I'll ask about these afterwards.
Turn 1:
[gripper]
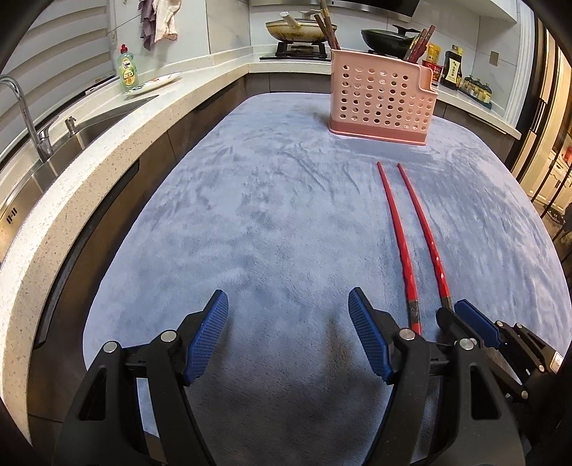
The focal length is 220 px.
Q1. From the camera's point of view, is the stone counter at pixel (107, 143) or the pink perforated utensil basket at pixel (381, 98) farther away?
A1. That's the pink perforated utensil basket.

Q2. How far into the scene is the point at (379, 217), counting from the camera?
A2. 8.4 inches or so.

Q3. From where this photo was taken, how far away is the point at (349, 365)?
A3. About 5.0 inches from the camera.

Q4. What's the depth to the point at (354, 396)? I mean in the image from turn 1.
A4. Looks like 4.4 inches.

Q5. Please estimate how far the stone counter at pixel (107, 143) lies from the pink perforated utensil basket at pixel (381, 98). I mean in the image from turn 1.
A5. I'd say 16.7 inches.

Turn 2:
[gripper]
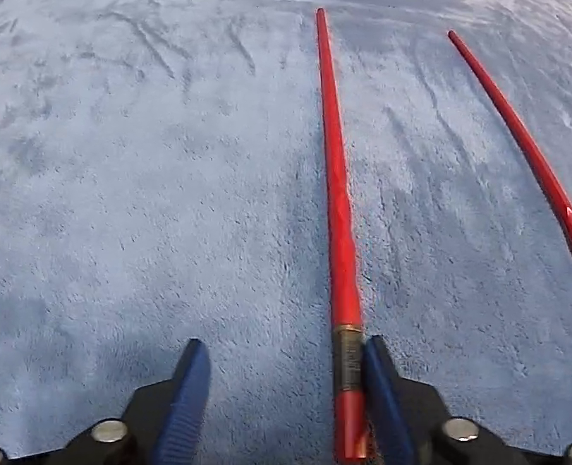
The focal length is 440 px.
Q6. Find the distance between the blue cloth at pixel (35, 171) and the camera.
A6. About 6.3 inches from the camera.

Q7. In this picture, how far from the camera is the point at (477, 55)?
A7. Approximately 8.8 inches.

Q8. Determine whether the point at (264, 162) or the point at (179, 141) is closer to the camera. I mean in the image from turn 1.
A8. The point at (264, 162) is nearer.

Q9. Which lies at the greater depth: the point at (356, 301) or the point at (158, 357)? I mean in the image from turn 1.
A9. I think the point at (356, 301).

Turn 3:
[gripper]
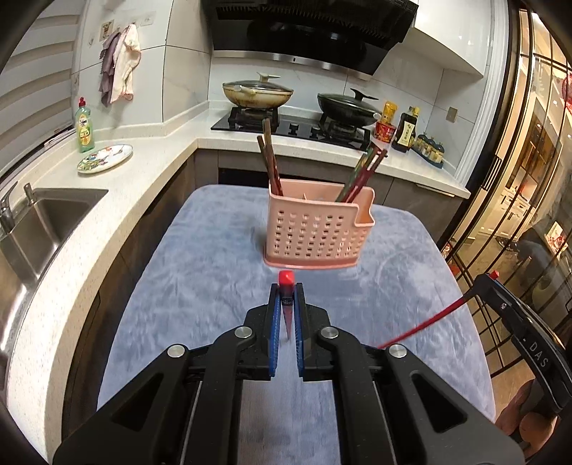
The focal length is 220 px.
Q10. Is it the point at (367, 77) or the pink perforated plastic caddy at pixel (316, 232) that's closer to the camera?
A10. The closer one is the pink perforated plastic caddy at pixel (316, 232).

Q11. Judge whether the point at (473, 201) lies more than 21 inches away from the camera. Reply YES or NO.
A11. YES.

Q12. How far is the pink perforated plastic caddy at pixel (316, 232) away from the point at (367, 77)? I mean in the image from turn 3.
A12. Approximately 44.9 inches.

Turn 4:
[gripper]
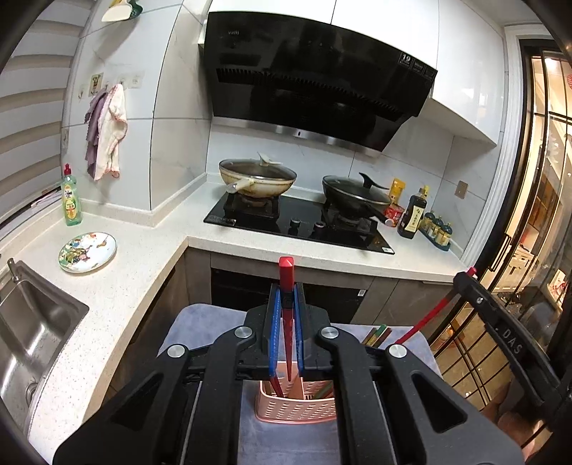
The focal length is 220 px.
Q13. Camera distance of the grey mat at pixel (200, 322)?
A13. It's roughly 18.3 inches from the lens.

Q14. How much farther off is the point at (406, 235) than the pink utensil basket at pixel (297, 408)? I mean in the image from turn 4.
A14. About 30.7 inches.

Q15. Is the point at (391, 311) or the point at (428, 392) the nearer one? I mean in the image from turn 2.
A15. Should be the point at (428, 392).

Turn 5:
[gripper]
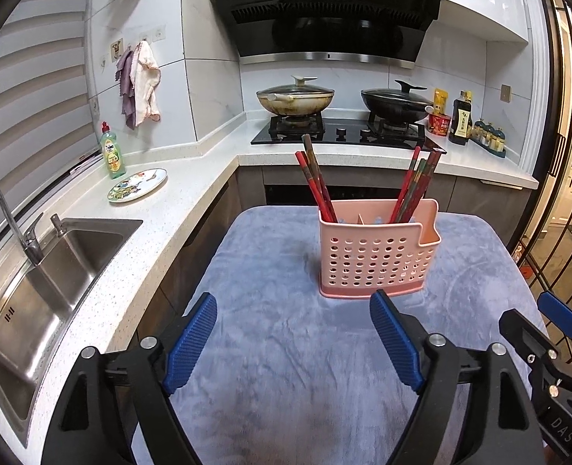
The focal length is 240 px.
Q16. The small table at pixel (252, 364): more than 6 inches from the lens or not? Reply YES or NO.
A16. YES.

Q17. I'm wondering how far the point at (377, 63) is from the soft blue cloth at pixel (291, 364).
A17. Around 51.8 inches, point to point.

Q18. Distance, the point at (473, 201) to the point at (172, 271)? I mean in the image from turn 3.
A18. I get 55.7 inches.

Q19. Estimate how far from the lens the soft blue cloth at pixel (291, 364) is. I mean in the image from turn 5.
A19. I'd estimate 11.3 inches.

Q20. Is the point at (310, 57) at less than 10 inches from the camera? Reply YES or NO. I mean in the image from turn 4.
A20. NO.

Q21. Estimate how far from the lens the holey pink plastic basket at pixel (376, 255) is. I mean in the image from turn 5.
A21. Approximately 12.3 inches.

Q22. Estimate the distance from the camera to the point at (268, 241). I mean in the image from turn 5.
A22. 19.5 inches or so.

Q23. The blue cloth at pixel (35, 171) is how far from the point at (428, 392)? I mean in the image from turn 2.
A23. I get 6.6 inches.

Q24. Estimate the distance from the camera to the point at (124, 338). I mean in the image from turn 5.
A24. Maybe 10.5 inches.

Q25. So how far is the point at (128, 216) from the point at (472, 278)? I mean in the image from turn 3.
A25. Looks like 59.1 inches.

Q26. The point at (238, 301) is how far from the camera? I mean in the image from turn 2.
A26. 5.2 inches.

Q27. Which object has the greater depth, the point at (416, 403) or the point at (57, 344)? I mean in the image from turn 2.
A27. The farther one is the point at (57, 344).

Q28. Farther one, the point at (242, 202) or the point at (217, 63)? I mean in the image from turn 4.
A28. Looks like the point at (242, 202).

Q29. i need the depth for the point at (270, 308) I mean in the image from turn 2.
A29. The point at (270, 308) sits about 5.2 inches away.

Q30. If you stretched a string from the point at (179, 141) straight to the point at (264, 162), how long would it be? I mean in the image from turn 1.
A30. I'd say 9.3 inches.

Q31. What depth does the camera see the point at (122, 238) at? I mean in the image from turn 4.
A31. Roughly 21.6 inches from the viewpoint.

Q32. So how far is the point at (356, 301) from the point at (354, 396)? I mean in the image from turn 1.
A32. That's roughly 2.9 inches.

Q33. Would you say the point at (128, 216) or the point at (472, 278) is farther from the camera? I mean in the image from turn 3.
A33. The point at (472, 278), by depth.

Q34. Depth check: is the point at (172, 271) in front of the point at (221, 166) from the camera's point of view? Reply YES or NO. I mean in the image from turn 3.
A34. YES.

